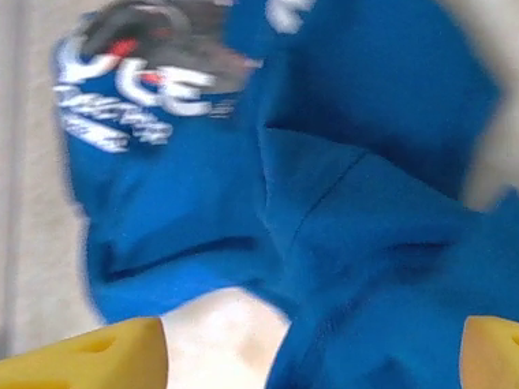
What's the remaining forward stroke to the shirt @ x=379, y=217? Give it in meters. About 0.093 m along the axis.
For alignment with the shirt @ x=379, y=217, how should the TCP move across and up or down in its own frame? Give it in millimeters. To line the gripper up with the shirt @ x=379, y=217 in its own frame, it should move 24 mm to the right and 37 mm down.
